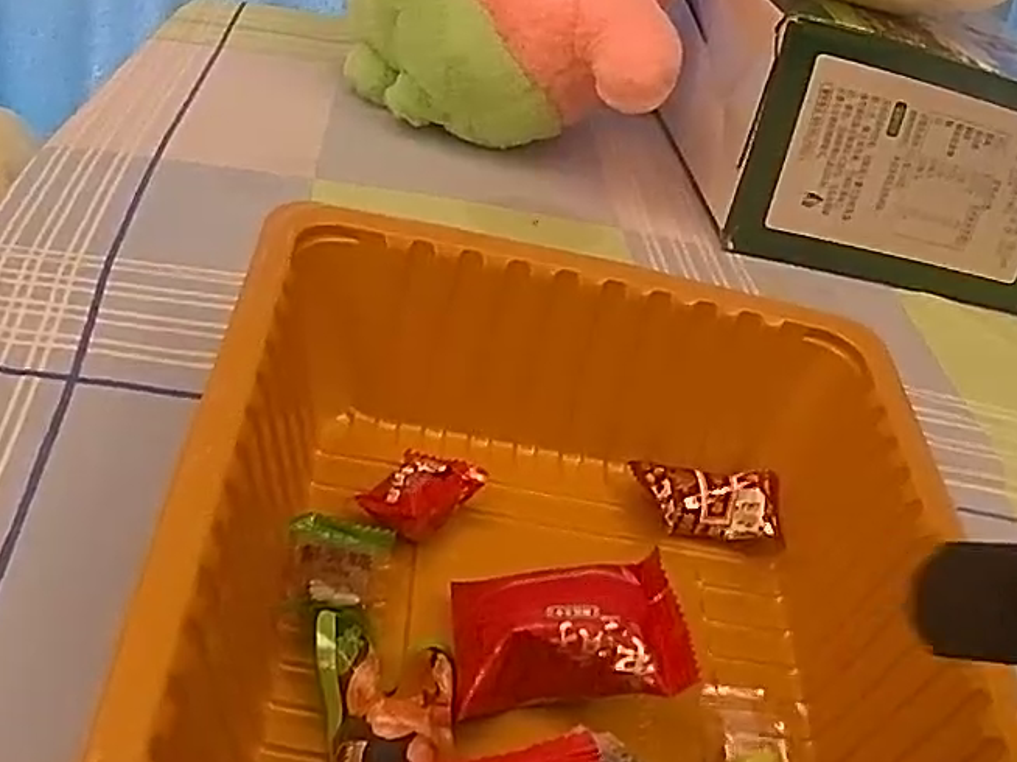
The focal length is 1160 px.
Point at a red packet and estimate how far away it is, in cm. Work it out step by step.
Position in the image: (602, 629)
Endpoints: (453, 648), (684, 620)
Apparent size = sqrt((684 - 453)**2 + (648 - 620)**2) = 233 px
Real size ~ 6.3 cm
Depth = focal length * real size / apparent size = 1160 * 6.3 / 233 = 31.4 cm
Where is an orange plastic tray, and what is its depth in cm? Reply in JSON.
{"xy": [378, 333], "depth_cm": 38.8}
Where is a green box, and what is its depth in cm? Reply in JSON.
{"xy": [940, 157], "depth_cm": 51.6}
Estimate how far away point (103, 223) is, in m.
0.469
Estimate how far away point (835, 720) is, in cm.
32.5
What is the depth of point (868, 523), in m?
0.344
